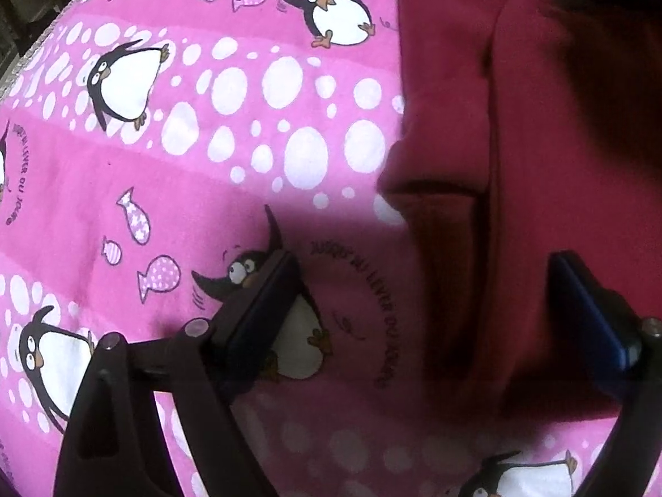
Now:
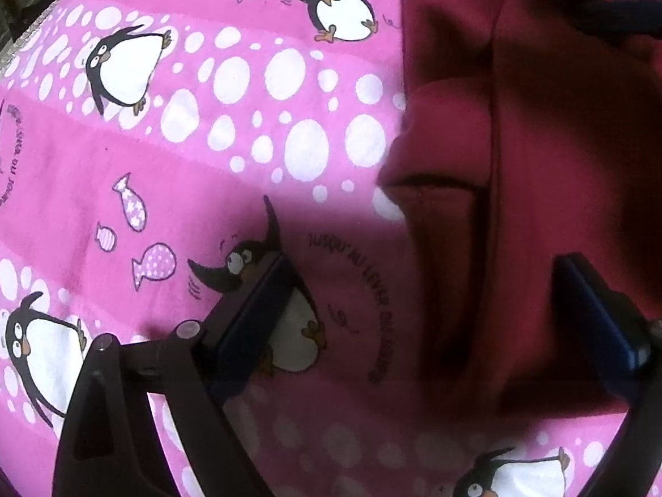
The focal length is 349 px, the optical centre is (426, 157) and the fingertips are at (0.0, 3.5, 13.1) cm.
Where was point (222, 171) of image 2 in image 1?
[223, 182]
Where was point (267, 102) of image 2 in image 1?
[265, 111]
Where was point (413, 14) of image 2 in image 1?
[409, 15]
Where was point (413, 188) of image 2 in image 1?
[414, 194]
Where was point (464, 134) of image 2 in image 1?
[463, 138]
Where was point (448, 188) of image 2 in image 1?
[449, 193]
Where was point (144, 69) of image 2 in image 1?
[144, 84]
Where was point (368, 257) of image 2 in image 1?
[371, 262]
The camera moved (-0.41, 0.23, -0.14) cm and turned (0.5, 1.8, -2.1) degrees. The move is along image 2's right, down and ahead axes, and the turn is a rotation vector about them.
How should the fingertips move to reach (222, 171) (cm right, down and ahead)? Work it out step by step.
In image 1: (223, 182)
Lens distortion: large, but it mostly cancels out here
Without the rotation = (223, 182) rotated by (-0.5, -1.8, 2.1) degrees = (207, 178)
Parallax in x = 207 - 222 = -15 px
Pixels from centre = 207 - 426 = -219 px
Depth = (focal length · move right - pixels from centre · move ahead) / parallax = (349 · (-0.41) - (-219) · (-0.14)) / (-15) = (-143.09 - 30.66) / (-15) = -173.75 / (-15) = 11.6 cm
Right of the camera ≈ -7.7 cm
Down from the camera ≈ 0.5 cm
Offset = (right, down, depth) - fingertips = (-7.7, 0.5, 11.6) - (0.0, 3.5, 13.1) = (-7.7, -3.0, -1.5) cm
Would closing now pinch that exact spot? no
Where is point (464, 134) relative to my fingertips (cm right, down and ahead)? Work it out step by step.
In image 1: (463, 138)
Lens distortion: small
Without the rotation = (463, 138) rotated by (-0.5, -1.8, 2.1) degrees = (453, 142)
Parallax in x = 453 - 464 = -11 px
Pixels from centre = 453 - 426 = 27 px
Depth = (focal length · move right - pixels from centre · move ahead) / parallax = (349 · (-0.41) - 27 · (-0.14)) / (-11) = (-143.09 - (-3.78)) / (-11) = -139.31 / (-11) = 12.7 cm
Right of the camera = (x - centre x) · depth / focal length = (464 - 426) · 12.7 / 349 = 1.4 cm
Down from the camera = (y - centre y) · depth / focal length = (134 - 157) · 12.7 / 349 = -0.8 cm
Offset = (right, down, depth) - fingertips = (1.4, -0.8, 12.7) - (0.0, 3.5, 13.1) = (1.4, -4.3, -0.4) cm
Would closing now pinch that exact spot? no
